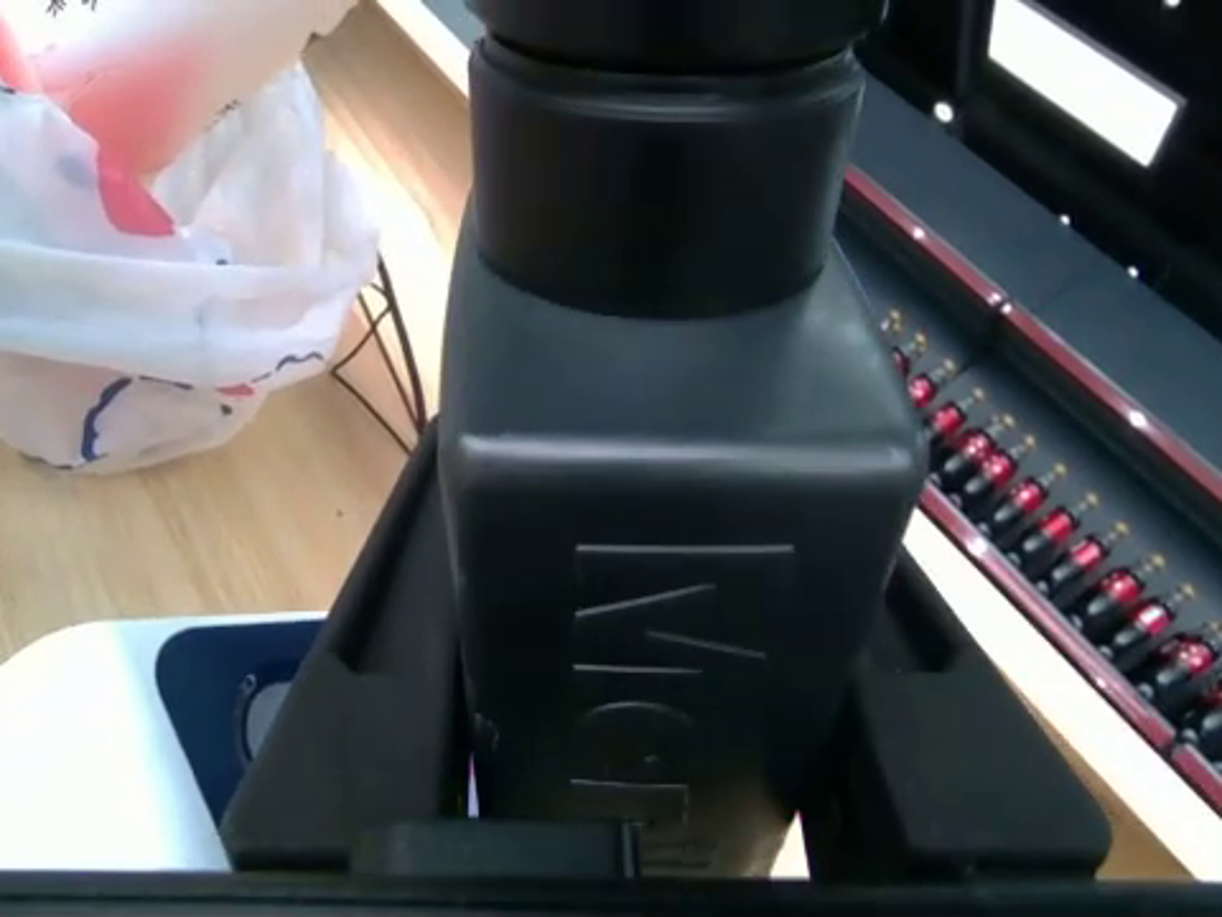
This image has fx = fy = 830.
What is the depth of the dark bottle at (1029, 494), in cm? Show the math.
Real size ~ 19.8 cm
Opposite edges: (985, 535), (1062, 464)
Apparent size = sqrt((1062 - 985)**2 + (535 - 464)**2) = 105 px
Depth = focal length * real size / apparent size = 830 * 19.8 / 105 = 156.5 cm
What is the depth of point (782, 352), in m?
0.063
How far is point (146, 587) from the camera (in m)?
0.214
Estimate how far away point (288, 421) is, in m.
0.360
